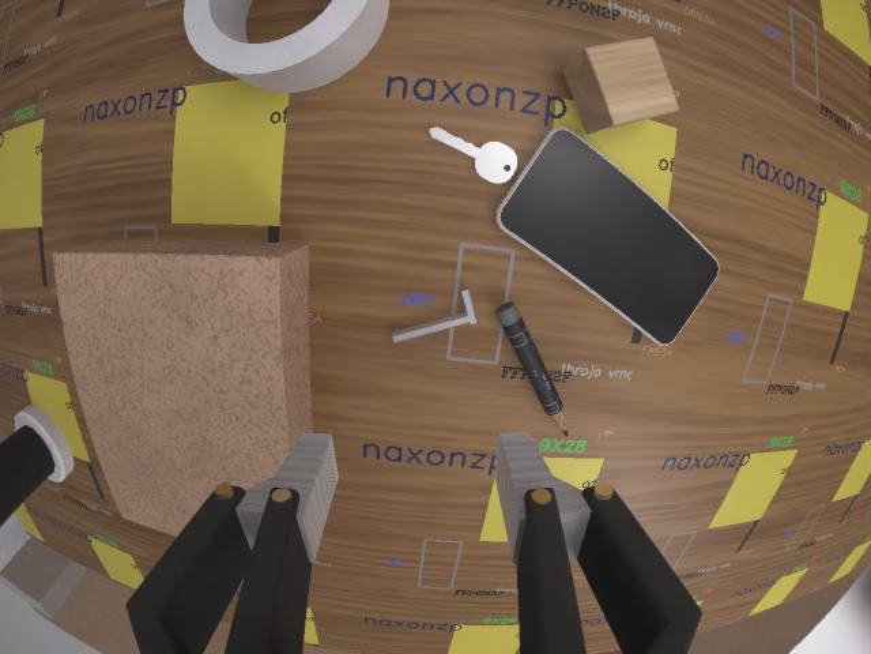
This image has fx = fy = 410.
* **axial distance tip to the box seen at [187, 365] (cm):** 9.7
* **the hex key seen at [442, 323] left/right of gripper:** right
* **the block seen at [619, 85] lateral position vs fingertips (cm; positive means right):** +9.9
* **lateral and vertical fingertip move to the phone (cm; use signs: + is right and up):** [+11.0, +5.2]
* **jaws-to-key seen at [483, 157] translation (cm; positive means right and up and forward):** [+3.5, +9.4, +14.0]
